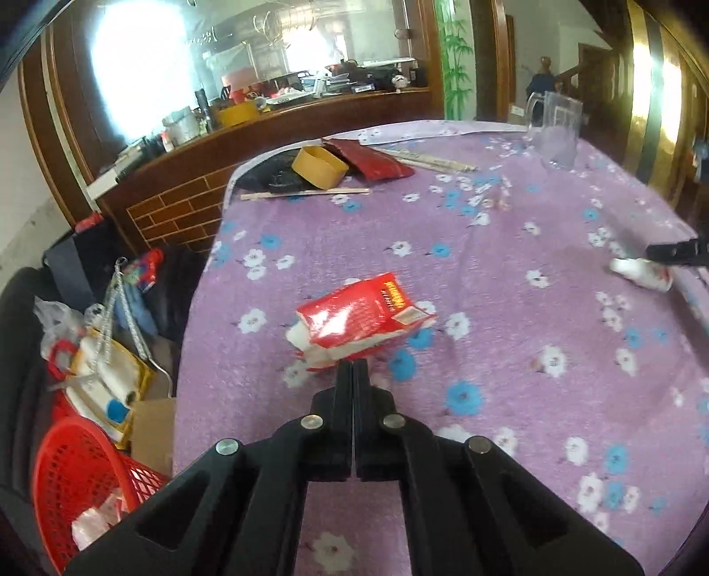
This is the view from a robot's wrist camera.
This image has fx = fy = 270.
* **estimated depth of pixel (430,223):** 0.277 metres
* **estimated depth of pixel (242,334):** 0.208 metres
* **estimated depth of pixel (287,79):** 0.631 metres
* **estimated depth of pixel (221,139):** 0.594 metres
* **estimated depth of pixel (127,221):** 0.738 metres
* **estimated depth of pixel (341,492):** 0.125 metres
